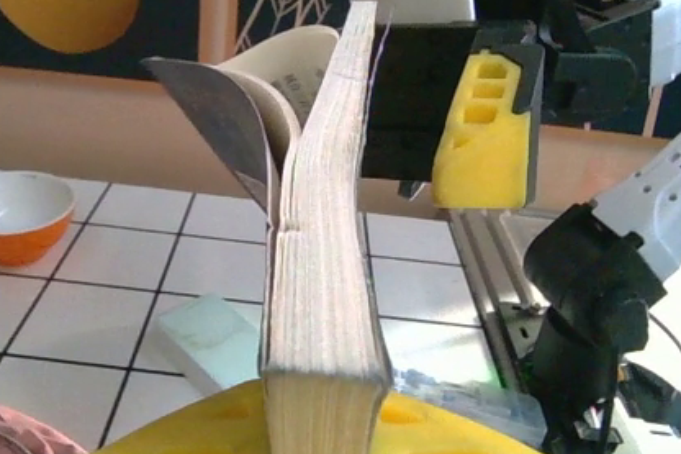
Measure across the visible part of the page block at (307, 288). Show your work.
True span: about 1.1 cm
Opposite edges: (269, 290), (370, 285)
Apparent span = sqrt((370 - 269)^2 + (290 - 285)^2) = 101 px
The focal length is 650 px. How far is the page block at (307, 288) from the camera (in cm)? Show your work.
Distance = focal length * true span / apparent span = 650 * 1.1 / 101 = 7.1 cm
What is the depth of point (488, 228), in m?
0.76
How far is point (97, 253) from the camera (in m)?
0.64
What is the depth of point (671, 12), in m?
0.35
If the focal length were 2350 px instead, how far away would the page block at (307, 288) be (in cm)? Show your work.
Distance = focal length * true span / apparent span = 2350 * 1.1 / 101 = 25.6 cm
